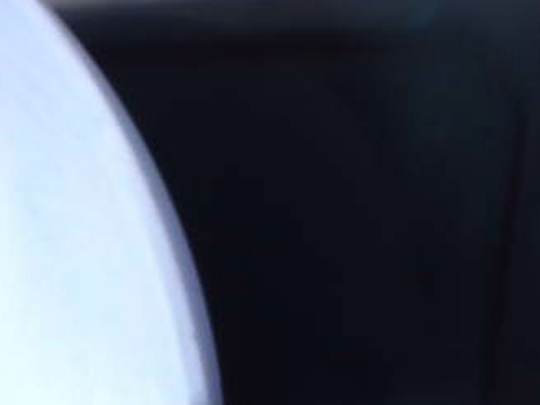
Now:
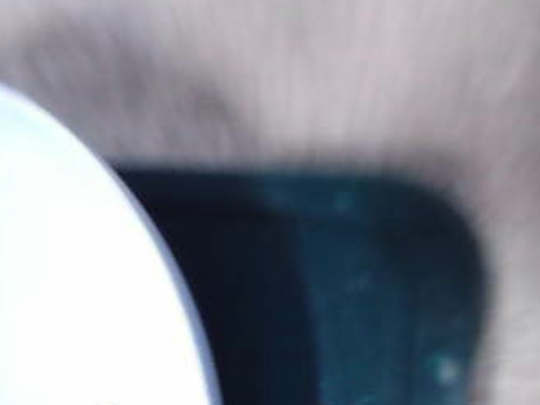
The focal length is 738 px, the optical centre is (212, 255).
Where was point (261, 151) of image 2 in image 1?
out of view
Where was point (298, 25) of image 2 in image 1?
out of view
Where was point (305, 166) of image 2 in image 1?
out of view
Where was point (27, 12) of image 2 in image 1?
out of view
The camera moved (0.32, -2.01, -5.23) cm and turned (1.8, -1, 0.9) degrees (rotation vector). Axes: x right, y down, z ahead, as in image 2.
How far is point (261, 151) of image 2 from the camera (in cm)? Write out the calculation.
Match in image 1: out of view, so can't triangulate
Depth ≈ 18.9 cm
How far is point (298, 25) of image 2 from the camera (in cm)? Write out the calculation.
Match in image 1: out of view, so can't triangulate
Depth ≈ 18.1 cm
